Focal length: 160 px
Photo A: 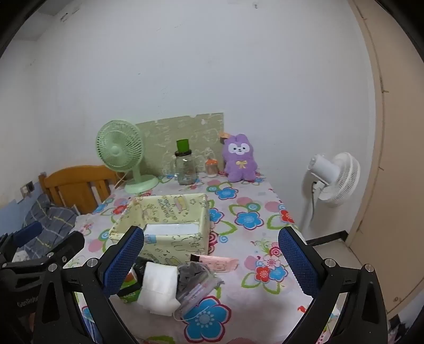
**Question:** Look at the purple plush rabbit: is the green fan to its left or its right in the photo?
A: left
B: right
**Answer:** A

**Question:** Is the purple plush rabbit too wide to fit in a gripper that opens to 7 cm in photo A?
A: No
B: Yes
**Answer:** B

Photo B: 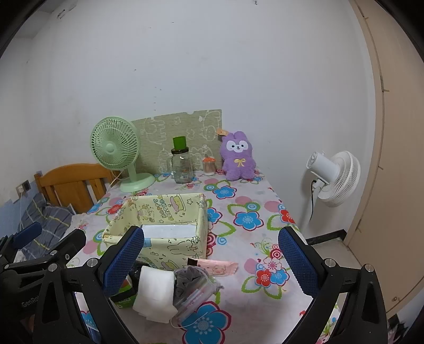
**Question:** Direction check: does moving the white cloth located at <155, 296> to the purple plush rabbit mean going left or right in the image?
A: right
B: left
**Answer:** A

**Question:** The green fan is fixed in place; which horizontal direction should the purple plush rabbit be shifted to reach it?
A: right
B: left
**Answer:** B

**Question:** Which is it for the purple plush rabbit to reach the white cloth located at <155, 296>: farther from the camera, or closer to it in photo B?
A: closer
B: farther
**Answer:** A

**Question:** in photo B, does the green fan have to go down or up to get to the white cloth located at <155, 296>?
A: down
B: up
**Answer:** A

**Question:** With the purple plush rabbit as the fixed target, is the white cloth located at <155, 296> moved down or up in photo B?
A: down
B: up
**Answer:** B

